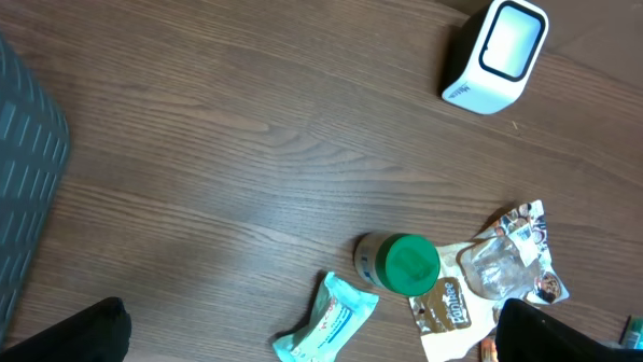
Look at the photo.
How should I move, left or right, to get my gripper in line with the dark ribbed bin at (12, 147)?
left
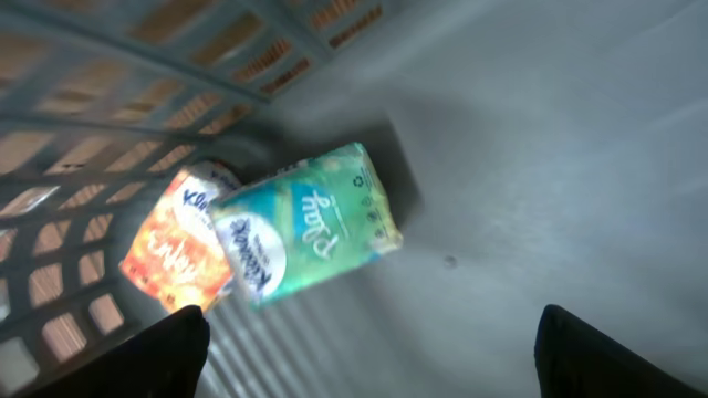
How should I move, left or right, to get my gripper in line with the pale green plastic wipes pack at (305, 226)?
left
